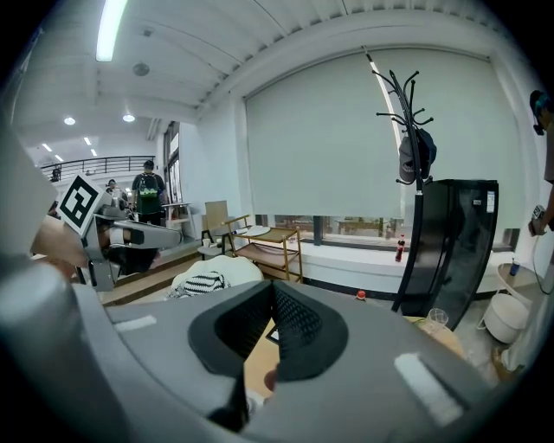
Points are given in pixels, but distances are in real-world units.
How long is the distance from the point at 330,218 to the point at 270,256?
0.74 metres

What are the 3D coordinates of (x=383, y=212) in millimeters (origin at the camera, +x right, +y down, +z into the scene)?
(922, -14, 941)

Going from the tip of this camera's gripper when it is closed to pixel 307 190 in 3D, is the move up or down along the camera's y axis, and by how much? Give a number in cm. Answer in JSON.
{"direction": "up", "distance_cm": 29.1}

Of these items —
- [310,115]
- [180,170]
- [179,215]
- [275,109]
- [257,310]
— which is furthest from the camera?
[180,170]

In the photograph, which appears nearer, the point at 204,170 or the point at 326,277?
the point at 326,277

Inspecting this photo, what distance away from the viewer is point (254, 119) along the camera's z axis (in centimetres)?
149.8

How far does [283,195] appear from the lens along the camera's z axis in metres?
1.48

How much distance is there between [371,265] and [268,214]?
1.23m

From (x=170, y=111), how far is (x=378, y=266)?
340.0 cm

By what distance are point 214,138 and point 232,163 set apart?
650 millimetres

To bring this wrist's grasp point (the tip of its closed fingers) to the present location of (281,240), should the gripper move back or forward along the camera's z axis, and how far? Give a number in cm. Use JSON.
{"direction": "forward", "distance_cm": 79.9}

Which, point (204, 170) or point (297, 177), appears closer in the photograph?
point (297, 177)

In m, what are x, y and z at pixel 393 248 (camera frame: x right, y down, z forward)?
(1.128, 0.332, 0.984)

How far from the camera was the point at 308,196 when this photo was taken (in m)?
1.31

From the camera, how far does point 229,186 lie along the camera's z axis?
5.620ft

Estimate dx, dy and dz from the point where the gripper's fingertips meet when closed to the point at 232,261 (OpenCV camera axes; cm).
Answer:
(-39.0, 38.8, 103.5)

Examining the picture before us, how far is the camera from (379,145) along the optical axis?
85.4 centimetres

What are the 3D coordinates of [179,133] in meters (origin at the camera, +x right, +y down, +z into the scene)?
(-2.380, -2.001, 2.525)

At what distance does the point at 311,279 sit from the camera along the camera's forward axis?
1245 millimetres

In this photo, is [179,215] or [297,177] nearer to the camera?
[297,177]

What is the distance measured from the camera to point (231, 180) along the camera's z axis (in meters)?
1.67

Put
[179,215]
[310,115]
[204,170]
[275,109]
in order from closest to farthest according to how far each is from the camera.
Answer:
[310,115], [275,109], [204,170], [179,215]

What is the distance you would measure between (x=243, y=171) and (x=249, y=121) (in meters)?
0.71

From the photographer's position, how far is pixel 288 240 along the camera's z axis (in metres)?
1.55

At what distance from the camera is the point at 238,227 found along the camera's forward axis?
68.17 inches

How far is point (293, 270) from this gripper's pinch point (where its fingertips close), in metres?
1.33

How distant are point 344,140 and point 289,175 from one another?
25.30 inches
